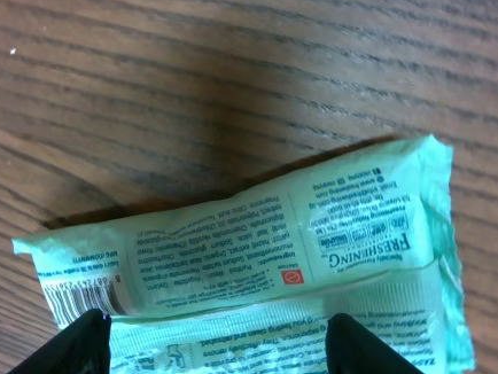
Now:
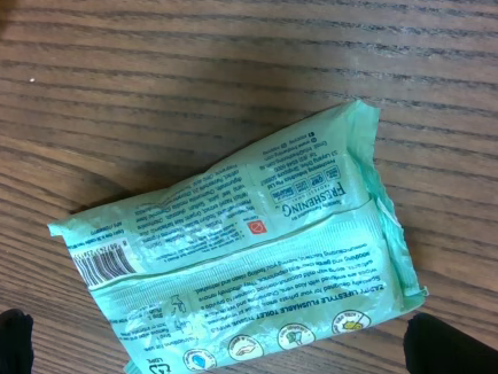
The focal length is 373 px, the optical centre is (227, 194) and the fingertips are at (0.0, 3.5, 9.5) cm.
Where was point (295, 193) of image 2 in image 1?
[349, 242]
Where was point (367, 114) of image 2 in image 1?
[439, 152]
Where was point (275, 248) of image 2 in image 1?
[308, 302]
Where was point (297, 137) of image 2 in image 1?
[358, 172]
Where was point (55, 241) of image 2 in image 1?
[18, 257]
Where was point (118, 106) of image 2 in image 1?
[123, 100]
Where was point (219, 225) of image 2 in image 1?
[247, 271]
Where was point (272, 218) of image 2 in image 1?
[314, 268]
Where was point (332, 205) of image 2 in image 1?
[389, 260]
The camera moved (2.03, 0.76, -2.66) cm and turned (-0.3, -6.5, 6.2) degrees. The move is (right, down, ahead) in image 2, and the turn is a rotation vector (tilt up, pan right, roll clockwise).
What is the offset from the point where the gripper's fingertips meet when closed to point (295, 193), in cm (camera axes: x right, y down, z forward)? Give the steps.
Match in image 1: (349, 242)
Lens distortion: small
Corrected for the turn = (349, 242) rotated by (0.3, 6.5, -6.2) degrees = (402, 226)
Disparity in x = 402 - 295 = 107 px
Pixels from centre = 402 - 227 = 175 px
Depth = (focal length * move right - pixels from centre * move ahead) / disparity = (373 * 2.03 - 175 * (-2.66)) / 107 = (757.19 - (-465.5)) / 107 = 1222.69 / 107 = 11.4 cm
Right of the camera = (x - centre x) * depth / focal length = (295 - 227) * 11.4 / 373 = 2.1 cm
Down from the camera = (y - centre y) * depth / focal length = (193 - 194) * 11.4 / 373 = 0.0 cm
Offset = (right, down, depth) - fingertips = (2.1, 0.0, 11.4) - (0.0, 3.5, 9.5) = (2.1, -3.5, 1.9) cm
Between the fingers? no
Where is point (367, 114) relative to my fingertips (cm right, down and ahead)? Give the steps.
Match in image 1: (439, 152)
Lens distortion: small
Corrected for the turn = (439, 152) rotated by (0.3, 6.5, -6.2) degrees = (493, 120)
Disparity in x = 493 - 367 = 126 px
Pixels from centre = 493 - 227 = 266 px
Depth = (focal length * move right - pixels from centre * move ahead) / disparity = (373 * 2.03 - 266 * (-2.66)) / 126 = (757.19 - (-707.56)) / 126 = 1464.75 / 126 = 11.6 cm
Right of the camera = (x - centre x) * depth / focal length = (367 - 227) * 11.6 / 373 = 4.4 cm
Down from the camera = (y - centre y) * depth / focal length = (114 - 194) * 11.6 / 373 = -2.5 cm
Offset = (right, down, depth) - fingertips = (4.4, -2.5, 11.6) - (0.0, 3.5, 9.5) = (4.4, -6.0, 2.1) cm
Between the fingers? no
